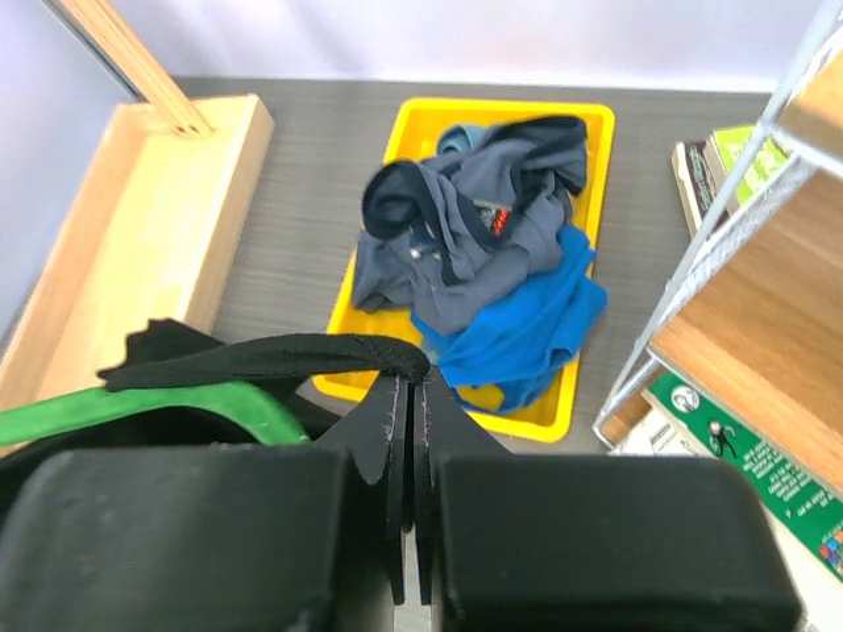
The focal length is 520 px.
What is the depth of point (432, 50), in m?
0.678
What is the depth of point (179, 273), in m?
0.669
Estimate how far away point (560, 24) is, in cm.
60.0
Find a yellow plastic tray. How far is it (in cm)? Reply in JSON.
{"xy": [423, 119], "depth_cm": 63.0}
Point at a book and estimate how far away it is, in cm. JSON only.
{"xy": [725, 145], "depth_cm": 52.5}
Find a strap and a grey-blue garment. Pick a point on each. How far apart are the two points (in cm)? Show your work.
Strap: pixel (291, 356), depth ≈ 13.8 cm
Grey-blue garment: pixel (522, 170), depth ≈ 47.6 cm
Difference across the image ≈ 19.3 cm
Depth difference = 47.6 - 13.8 = 33.8 cm
Total distance = √(difference across the image² + depth difference²) = √(19.3² + 33.8²) = 38.9 cm
